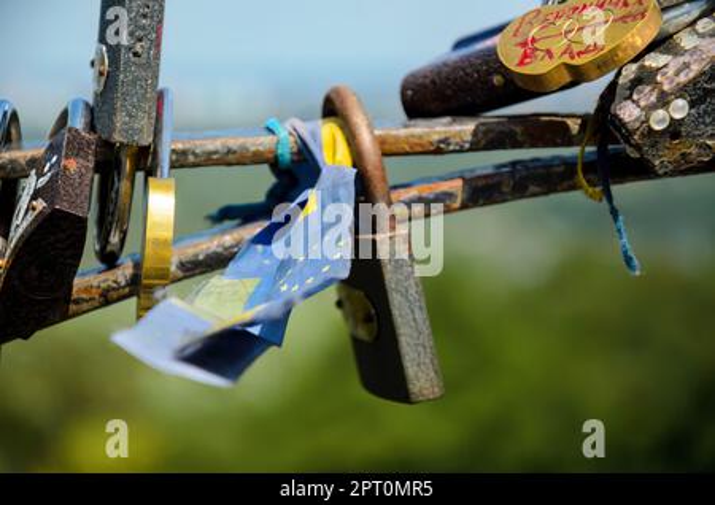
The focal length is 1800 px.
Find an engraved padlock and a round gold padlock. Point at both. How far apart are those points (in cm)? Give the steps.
Engraved padlock: pixel (383, 283), depth ≈ 54.5 cm
Round gold padlock: pixel (158, 213), depth ≈ 50.1 cm
Gap across the image ≈ 6.7 cm
Depth gap = 54.5 - 50.1 = 4.4 cm
Distance = sqrt(gap across the image^2 + depth gap^2) = sqrt(6.7^2 + 4.4^2) = 8.0 cm
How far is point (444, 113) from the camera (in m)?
0.585
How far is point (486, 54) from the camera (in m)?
0.570
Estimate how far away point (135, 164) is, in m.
0.525
